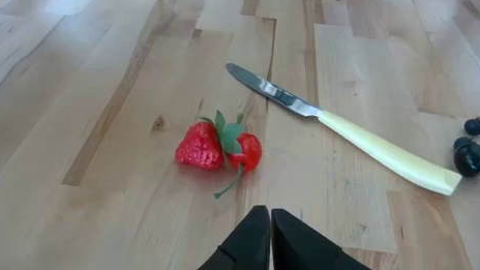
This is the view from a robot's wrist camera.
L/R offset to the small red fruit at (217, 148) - left: 2.5 centimetres
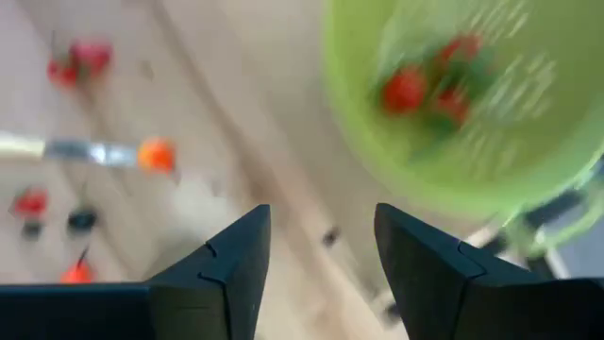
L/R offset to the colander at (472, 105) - right: 9.9 centimetres
